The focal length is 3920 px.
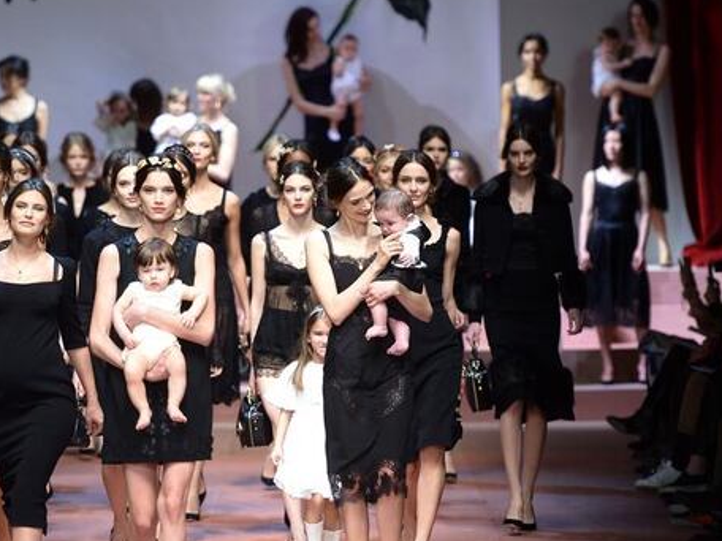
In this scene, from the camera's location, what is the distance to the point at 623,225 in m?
23.1

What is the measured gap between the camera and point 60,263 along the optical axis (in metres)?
11.2

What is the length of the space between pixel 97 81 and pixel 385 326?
1622cm

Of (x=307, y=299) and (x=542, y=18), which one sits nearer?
(x=307, y=299)

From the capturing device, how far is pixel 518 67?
90.3 ft

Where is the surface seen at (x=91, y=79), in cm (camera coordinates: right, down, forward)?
(-190, -134, 2754)

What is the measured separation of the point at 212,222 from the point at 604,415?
6.32m

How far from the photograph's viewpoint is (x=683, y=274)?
54.2ft

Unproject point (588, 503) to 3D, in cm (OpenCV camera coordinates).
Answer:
(92, 95, 1597)

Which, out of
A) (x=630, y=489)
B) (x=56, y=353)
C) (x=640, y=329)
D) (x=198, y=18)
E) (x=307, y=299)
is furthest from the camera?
(x=198, y=18)

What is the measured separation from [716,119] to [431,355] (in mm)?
15598

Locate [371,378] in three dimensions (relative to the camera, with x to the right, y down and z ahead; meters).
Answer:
(0.03, 0.32, 11.65)

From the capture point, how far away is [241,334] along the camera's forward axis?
51.2 feet

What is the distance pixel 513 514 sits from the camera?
1482 cm

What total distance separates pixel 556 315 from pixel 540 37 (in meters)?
9.67

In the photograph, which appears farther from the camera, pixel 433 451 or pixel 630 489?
pixel 630 489

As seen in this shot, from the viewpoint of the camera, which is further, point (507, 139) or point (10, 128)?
point (10, 128)

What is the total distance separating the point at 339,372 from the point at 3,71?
1203 cm

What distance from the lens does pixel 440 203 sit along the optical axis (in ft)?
54.2

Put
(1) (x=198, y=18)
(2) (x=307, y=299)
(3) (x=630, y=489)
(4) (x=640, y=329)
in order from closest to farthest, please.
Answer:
(2) (x=307, y=299), (3) (x=630, y=489), (4) (x=640, y=329), (1) (x=198, y=18)

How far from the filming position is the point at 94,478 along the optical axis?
17629 mm

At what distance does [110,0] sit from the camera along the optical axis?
1090 inches

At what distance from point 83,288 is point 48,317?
251 mm
